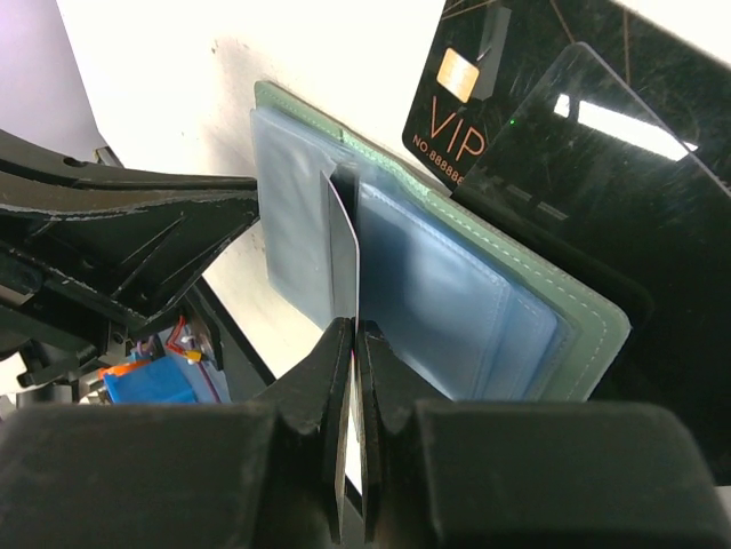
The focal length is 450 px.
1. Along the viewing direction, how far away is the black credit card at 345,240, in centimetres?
Looks like 15.2 cm.
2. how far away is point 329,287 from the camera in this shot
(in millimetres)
Approximately 178 mm.
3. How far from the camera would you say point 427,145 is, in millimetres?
Depth: 121 mm.
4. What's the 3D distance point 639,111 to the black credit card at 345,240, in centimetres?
Around 9.4 cm, point to point.
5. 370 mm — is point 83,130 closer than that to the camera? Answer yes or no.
no
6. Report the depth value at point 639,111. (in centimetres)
It's about 7.8 cm away.
